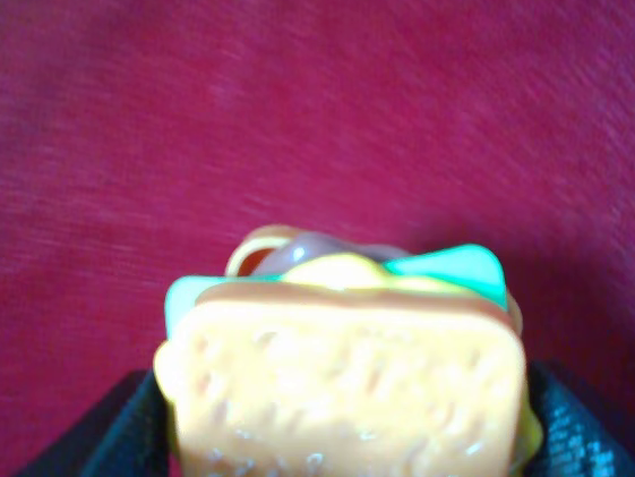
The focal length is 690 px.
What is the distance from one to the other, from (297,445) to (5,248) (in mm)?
128

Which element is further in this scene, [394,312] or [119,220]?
[119,220]

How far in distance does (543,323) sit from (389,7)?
3.39 inches

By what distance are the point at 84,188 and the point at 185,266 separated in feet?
0.106

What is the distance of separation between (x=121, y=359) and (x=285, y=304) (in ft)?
0.389

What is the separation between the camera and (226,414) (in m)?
0.093

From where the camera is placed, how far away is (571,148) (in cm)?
15.9

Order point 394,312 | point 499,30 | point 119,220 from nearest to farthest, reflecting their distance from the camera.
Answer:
point 394,312
point 499,30
point 119,220

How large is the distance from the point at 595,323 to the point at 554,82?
61mm

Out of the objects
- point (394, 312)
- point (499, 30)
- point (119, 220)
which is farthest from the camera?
point (119, 220)

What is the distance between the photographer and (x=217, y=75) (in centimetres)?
16.3

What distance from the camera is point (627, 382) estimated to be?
0.582 ft

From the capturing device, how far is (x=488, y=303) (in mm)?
95

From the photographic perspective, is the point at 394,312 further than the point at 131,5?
No

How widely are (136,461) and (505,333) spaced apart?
5.5cm

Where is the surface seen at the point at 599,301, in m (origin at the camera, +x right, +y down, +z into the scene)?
(0.069, 0.016, 0.171)

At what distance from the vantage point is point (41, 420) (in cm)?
20.8

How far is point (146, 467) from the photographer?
10.4 centimetres

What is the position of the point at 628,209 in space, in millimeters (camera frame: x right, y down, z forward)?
(73, -7, 162)

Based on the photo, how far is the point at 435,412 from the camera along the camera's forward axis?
9.2cm

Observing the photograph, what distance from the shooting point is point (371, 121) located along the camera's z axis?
0.534 ft

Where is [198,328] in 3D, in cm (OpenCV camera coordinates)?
(-1.6, 1.2, 9.2)
